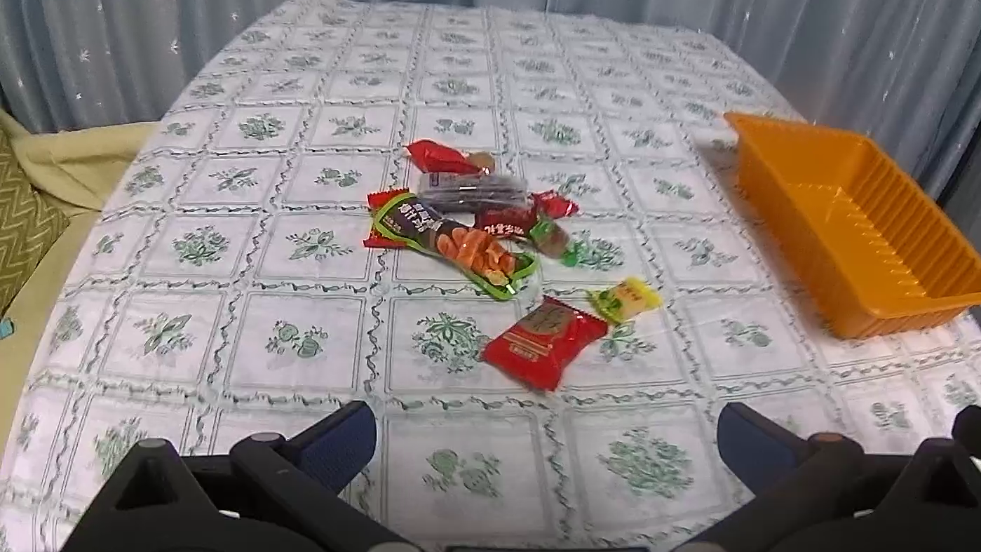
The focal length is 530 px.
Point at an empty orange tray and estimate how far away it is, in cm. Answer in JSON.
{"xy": [870, 229], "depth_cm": 49.7}
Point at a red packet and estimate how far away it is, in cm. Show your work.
Location: (544, 342)
Edge pixels: (511, 377), (575, 308)
Size in pixels = sqrt((575 - 511)**2 + (377 - 308)**2) = 94 px
Actual size ~ 5.6 cm
Distance from the camera = focal length * actual size / size in pixels = 530 * 5.6 / 94 = 31.6 cm
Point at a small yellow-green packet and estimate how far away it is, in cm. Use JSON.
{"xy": [625, 300], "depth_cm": 35.3}
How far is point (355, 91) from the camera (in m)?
0.515
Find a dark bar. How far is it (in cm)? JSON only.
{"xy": [474, 191], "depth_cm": 39.2}
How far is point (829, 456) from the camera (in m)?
0.084
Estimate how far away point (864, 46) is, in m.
1.020
